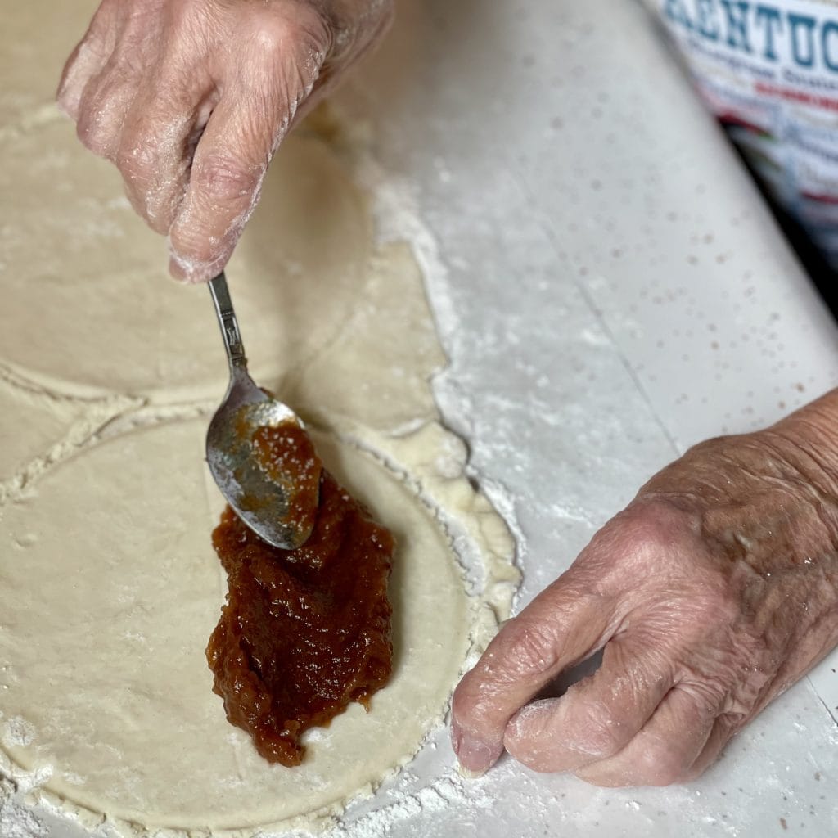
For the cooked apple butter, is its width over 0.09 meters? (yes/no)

No.

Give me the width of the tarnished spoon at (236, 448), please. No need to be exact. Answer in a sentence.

A gripper closing on the tarnished spoon at (236, 448) needs an opening of about 0.03 meters.

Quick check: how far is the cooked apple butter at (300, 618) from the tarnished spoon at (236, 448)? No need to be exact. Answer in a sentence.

Going straight from the cooked apple butter at (300, 618) to the tarnished spoon at (236, 448) covers 0.06 meters.

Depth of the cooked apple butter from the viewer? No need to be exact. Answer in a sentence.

Relative to the camera, the cooked apple butter sits at a depth of 0.45 meters.

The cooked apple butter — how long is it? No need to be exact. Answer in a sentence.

A ruler laid along the cooked apple butter would read about 0.09 meters.

